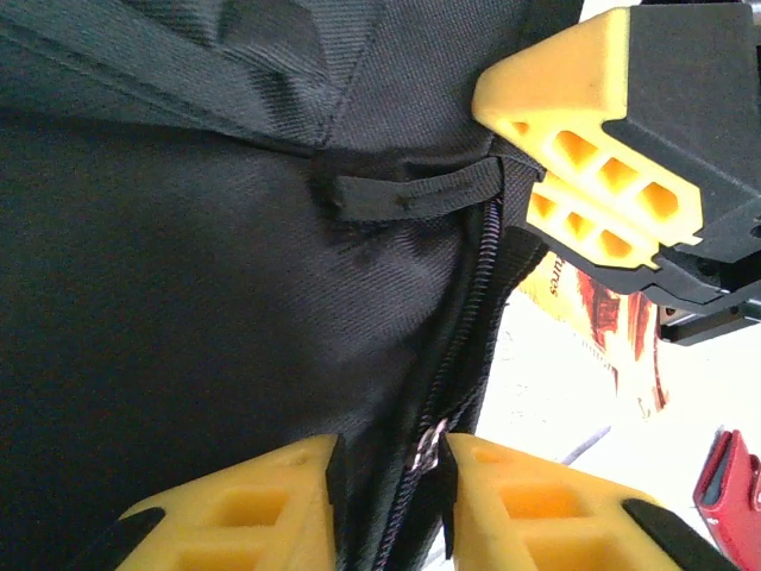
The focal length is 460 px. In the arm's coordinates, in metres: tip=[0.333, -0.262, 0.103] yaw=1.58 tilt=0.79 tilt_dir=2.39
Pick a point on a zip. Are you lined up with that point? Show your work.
Zip: pixel (432, 427)
Going straight down, the gripper lands at: (376, 449)
Offset right in the image ~ 0.012 m
Offset up in the image ~ 0.004 m
Image right, in the arm's axes = (cos(yaw), sin(yaw)) = (cos(1.58), sin(1.58)) = (-0.009, 1.000)
Image up, in the arm's axes = (-sin(yaw), cos(yaw)) = (-1.000, -0.009)
Move = offset right * image right + offset up * image up = 0.012 * (-0.009, 1.000) + 0.004 * (-1.000, -0.009) = (-0.004, 0.012) m
Target = tip + move = (0.333, -0.262) + (-0.004, 0.012) = (0.329, -0.250) m
Length of the move = sqrt((-0.004)**2 + 0.012**2) = 0.013 m
Lined up (within 0.02 m)? 0.013 < 0.02, so yes
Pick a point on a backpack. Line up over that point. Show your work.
Backpack: pixel (250, 306)
Going straight down, the gripper lands at: (376, 449)
Offset right in the image ~ -0.026 m
Offset up in the image ~ 0.030 m
Image right, in the arm's axes = (cos(yaw), sin(yaw)) = (cos(1.58), sin(1.58)) = (-0.009, 1.000)
Image up, in the arm's axes = (-sin(yaw), cos(yaw)) = (-1.000, -0.009)
Move = offset right * image right + offset up * image up = -0.026 * (-0.009, 1.000) + 0.030 * (-1.000, -0.009) = (-0.030, -0.026) m
Target = tip + move = (0.333, -0.262) + (-0.030, -0.026) = (0.303, -0.288) m
Length of the move = sqrt((-0.030)**2 + (-0.026)**2) = 0.040 m
Already lined up (within 0.02 m)? 0.040 >= 0.02, so no
